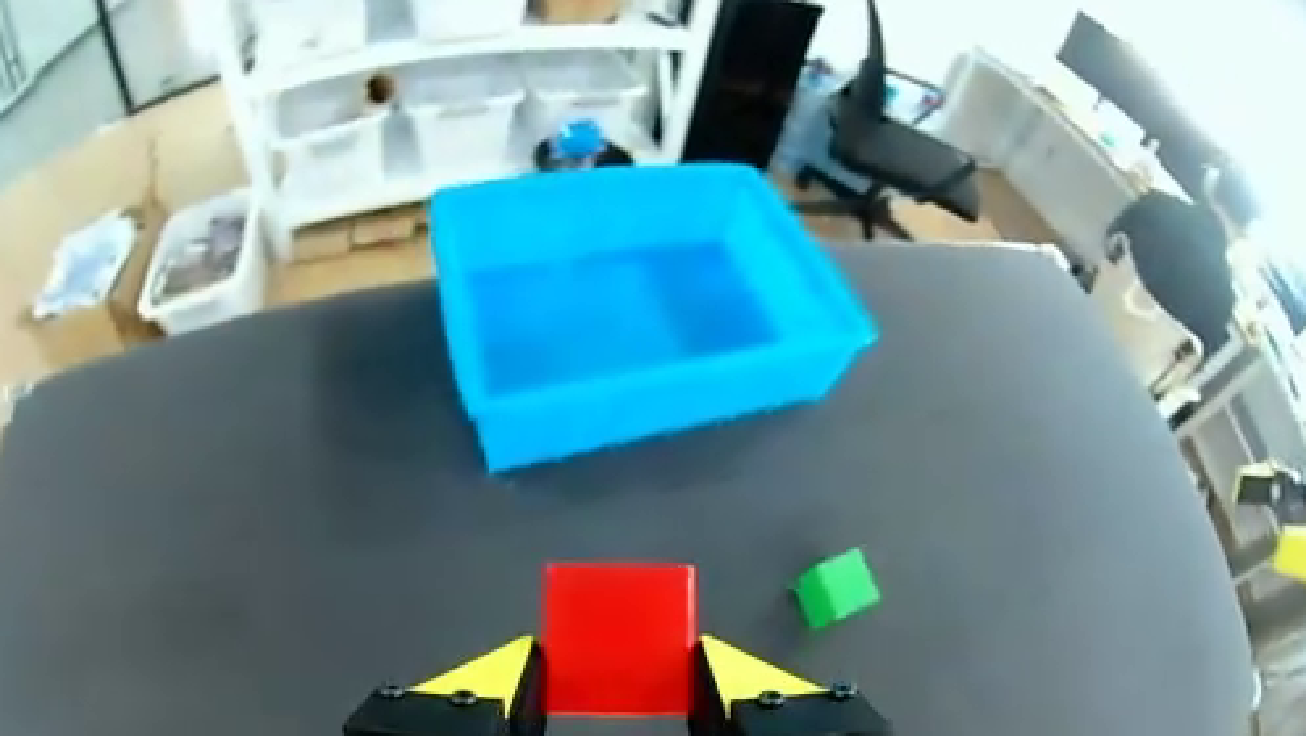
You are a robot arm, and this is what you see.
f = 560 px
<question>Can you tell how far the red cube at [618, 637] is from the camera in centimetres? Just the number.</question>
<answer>11.0</answer>
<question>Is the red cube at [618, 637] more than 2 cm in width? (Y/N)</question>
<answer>Y.</answer>
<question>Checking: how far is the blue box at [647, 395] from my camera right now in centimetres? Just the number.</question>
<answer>27.6</answer>
